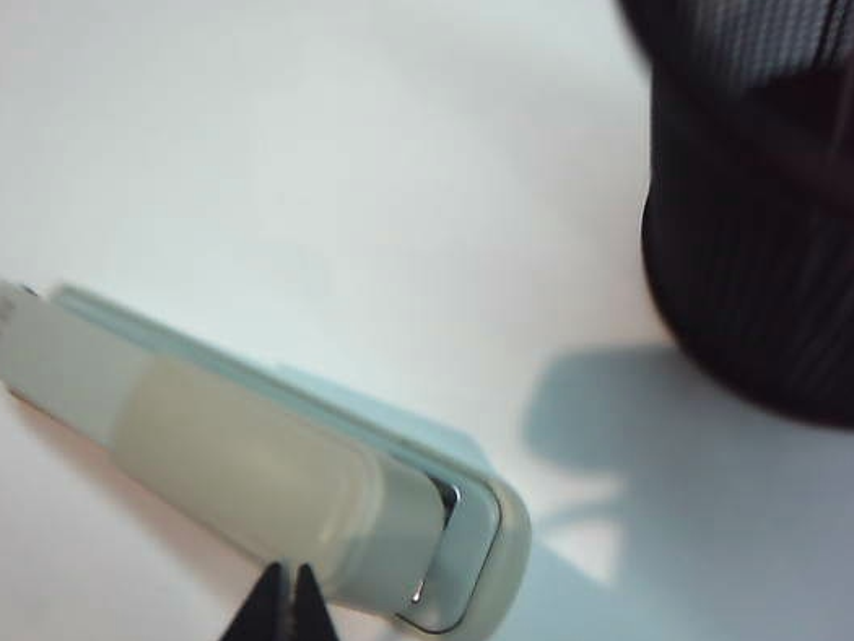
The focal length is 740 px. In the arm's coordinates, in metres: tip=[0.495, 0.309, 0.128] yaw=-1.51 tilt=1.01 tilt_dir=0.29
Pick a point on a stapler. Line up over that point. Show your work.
Stapler: at (409, 536)
Spot straight below the gripper: (358, 591)
Gap right in the picture: about 0.008 m
Gap up in the picture: about 0.009 m
Picture right, in the arm's axes = (cos(yaw), sin(yaw)) = (cos(-1.51), sin(-1.51)) = (0.061, -0.998)
Picture up, in the arm's axes = (-sin(yaw), cos(yaw)) = (0.998, 0.061)
Move = gap right * picture right + gap up * picture up = 0.008 * (0.061, -0.998) + 0.009 * (0.998, 0.061) = (0.009, -0.007) m
Target = tip + move = (0.495, 0.309) + (0.009, -0.007) = (0.504, 0.302) m
Distance to move = sqrt(0.009^2 + (-0.007)^2) = 0.011 m
Lined up before moving (within 0.02 m)? 0.011 < 0.02, so yes
